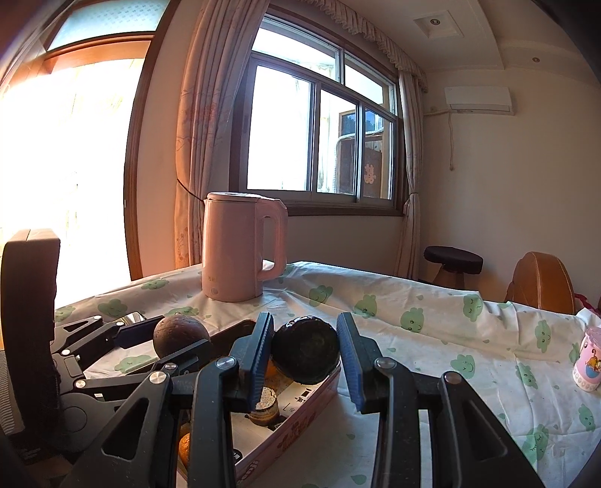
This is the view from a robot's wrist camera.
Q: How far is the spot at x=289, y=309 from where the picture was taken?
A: approximately 1.4 ft
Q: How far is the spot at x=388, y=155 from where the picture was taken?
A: approximately 6.8 ft
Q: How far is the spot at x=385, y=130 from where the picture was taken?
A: approximately 6.6 ft
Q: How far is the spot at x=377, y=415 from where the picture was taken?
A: approximately 0.6 ft
